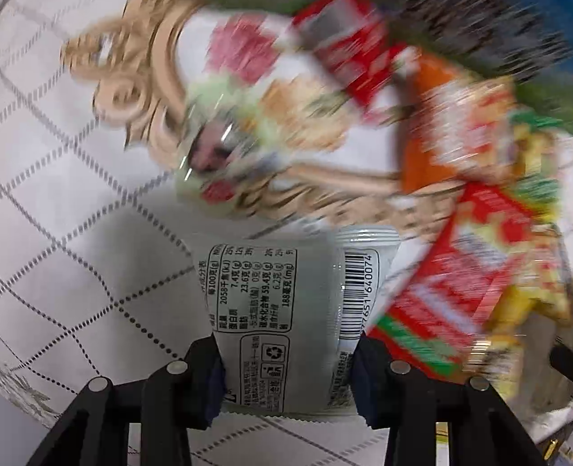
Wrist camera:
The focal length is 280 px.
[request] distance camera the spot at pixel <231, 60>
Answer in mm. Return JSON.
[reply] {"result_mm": 139}
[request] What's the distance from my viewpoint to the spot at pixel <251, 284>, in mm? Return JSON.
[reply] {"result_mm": 84}
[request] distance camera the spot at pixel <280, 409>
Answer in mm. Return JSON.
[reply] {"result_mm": 85}
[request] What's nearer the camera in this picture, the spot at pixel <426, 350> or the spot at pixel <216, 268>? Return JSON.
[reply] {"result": "spot at pixel <216, 268>"}
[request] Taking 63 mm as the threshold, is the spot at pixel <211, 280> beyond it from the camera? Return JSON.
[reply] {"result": true}
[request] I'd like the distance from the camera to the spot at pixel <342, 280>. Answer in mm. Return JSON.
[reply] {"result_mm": 84}
